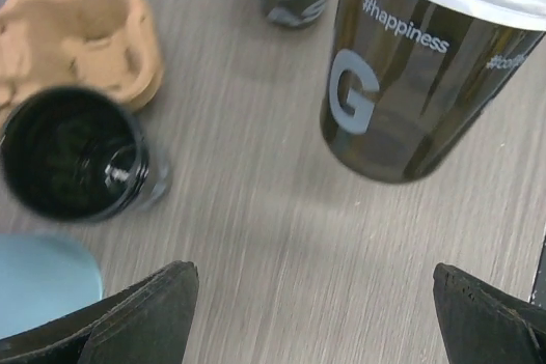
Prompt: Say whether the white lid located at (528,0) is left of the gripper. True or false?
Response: false

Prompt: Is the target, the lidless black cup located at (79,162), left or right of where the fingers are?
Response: left

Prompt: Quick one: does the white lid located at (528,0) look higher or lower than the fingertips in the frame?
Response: higher

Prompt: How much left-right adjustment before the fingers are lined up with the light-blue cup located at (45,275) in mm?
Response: 194 left

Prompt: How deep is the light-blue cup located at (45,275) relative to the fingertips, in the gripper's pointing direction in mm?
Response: 74

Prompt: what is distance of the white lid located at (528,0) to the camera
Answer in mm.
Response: 121

